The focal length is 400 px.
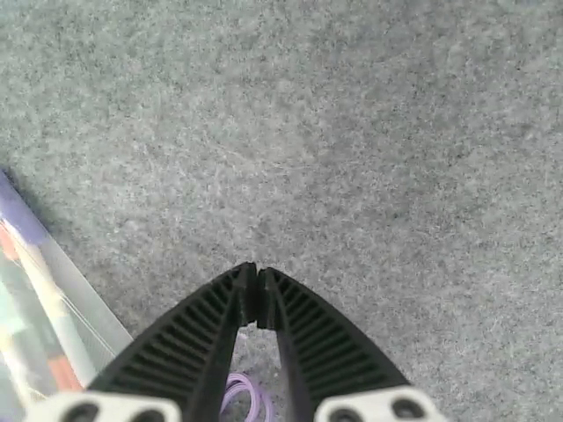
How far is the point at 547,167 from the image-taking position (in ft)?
0.849

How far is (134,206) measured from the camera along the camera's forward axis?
272 mm

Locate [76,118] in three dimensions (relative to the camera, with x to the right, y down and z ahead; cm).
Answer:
(-14.4, -6.3, 26.8)

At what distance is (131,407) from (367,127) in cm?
22.5

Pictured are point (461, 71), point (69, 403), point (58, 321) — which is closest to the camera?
point (69, 403)

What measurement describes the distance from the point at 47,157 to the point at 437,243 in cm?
27.2

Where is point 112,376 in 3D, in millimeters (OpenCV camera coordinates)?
(-35, 32, 78)

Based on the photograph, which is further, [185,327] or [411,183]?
[411,183]

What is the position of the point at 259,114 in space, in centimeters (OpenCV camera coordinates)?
(-2.1, -6.4, 26.3)

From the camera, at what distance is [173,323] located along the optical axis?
94 mm

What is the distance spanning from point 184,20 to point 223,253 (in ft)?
0.511

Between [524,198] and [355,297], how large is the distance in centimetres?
12.9

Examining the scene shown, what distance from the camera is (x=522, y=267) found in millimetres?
267

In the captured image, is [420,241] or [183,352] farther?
[420,241]

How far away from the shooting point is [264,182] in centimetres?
26.7

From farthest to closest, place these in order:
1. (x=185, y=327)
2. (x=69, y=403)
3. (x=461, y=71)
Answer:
(x=461, y=71) > (x=185, y=327) > (x=69, y=403)

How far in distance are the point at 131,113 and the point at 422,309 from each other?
0.780 ft

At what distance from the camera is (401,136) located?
261mm

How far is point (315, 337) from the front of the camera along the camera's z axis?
0.316 ft

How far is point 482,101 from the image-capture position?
25.6 centimetres

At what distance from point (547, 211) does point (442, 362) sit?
4.86 inches

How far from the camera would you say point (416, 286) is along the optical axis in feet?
0.889

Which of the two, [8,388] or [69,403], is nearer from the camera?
[69,403]
